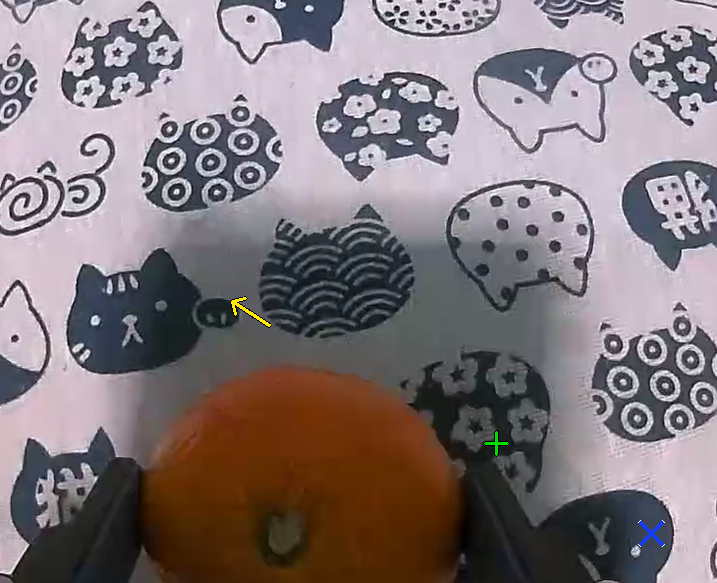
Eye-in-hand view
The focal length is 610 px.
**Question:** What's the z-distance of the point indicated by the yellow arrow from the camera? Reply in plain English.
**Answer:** Roughly 15.6 cm from the viewpoint.

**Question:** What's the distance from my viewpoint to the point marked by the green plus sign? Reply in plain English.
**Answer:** Around 14.3 cm.

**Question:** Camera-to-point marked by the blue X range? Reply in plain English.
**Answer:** 13.2 cm.

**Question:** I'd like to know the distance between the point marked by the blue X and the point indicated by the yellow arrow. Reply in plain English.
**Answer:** approx 12.5 cm

